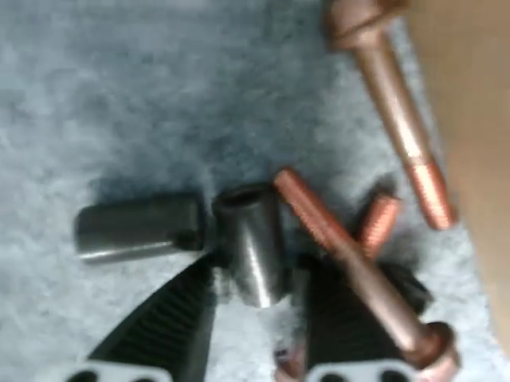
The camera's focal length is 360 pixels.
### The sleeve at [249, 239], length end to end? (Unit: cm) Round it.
About 4 cm.

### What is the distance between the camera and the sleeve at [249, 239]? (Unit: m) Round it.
0.10 m from the camera.

